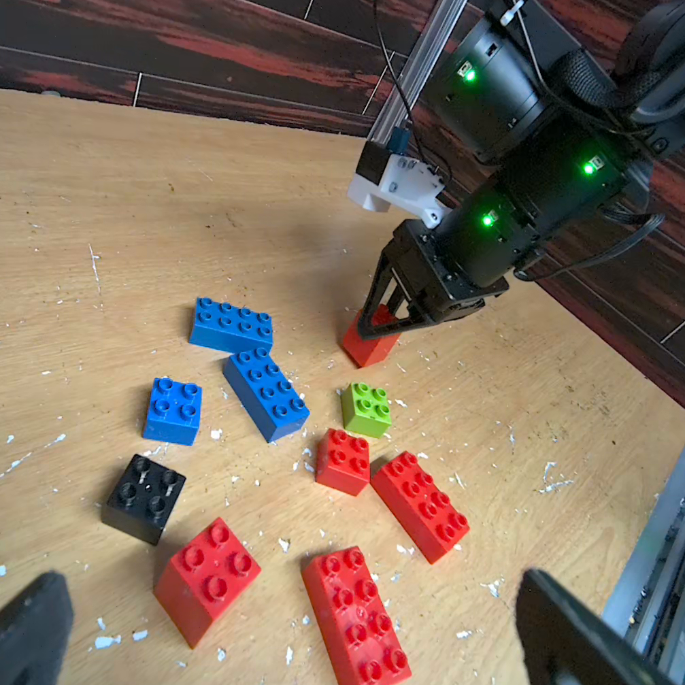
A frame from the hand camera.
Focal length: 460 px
<question>narrower than 0.05 metres, the red square? Return a boolean.</question>
<answer>true</answer>
<question>What would the red square measure tip to tip? Answer in meters. Leave out the unit.</question>
<answer>0.047</answer>
<question>Which is the closer of the two, the table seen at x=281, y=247 or the red square?</question>
<answer>red square</answer>
